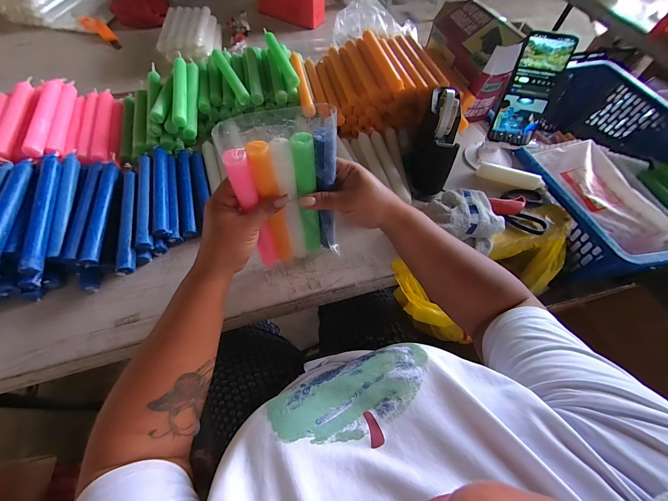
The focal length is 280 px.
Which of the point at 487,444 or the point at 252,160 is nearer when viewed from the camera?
the point at 487,444

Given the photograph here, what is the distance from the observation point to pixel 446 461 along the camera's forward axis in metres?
0.19

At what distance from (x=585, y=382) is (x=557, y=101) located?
3.376ft

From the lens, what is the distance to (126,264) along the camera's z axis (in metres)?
0.40

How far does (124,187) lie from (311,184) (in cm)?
35.2

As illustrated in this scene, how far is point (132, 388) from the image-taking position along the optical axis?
0.27m

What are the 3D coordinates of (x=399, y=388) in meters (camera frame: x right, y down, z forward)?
(0.057, 0.121, 0.250)

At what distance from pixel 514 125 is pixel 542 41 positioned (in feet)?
0.40

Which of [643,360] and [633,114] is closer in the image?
[633,114]

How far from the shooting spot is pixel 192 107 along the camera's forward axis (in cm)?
54.2

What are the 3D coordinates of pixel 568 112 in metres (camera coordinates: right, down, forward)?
(0.719, -0.424, 0.874)

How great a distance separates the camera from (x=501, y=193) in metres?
0.54

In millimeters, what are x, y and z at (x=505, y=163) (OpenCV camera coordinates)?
(349, -177, 582)

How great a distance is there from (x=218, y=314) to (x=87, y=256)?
0.786 ft

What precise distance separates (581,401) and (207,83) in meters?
0.76

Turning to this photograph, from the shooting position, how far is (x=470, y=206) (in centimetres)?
46.4

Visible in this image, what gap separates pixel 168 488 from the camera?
0.23 meters

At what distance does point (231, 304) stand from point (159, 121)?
37.0cm

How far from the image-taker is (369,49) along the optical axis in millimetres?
608

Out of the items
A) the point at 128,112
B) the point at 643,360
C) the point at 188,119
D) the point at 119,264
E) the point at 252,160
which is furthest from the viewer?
the point at 643,360

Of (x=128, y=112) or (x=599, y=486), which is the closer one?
(x=599, y=486)

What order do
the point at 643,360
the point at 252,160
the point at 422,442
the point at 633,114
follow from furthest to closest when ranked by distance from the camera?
the point at 643,360 > the point at 633,114 > the point at 252,160 > the point at 422,442

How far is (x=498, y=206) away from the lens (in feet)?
1.72
